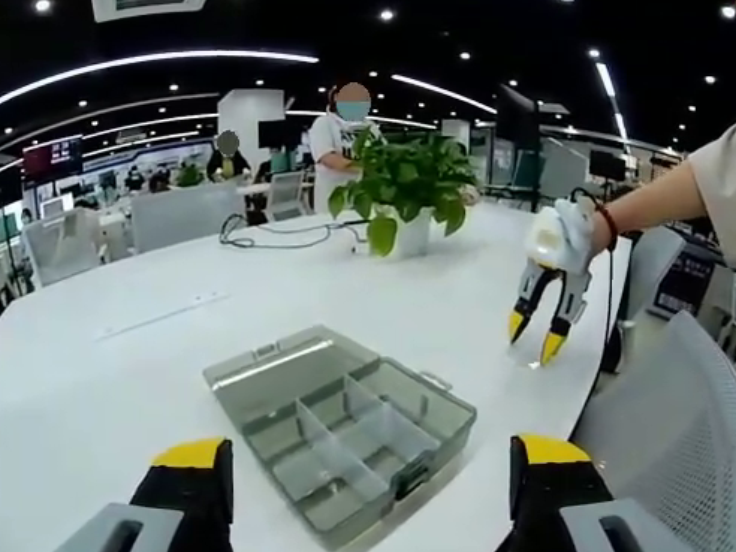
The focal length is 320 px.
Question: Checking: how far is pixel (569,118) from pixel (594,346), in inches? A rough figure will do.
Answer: about 239 in

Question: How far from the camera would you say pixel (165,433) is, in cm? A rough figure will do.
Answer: about 24 cm

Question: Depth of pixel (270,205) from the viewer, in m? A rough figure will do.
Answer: about 2.89 m

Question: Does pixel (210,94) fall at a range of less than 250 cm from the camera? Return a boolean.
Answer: false

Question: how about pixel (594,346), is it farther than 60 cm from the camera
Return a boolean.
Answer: false

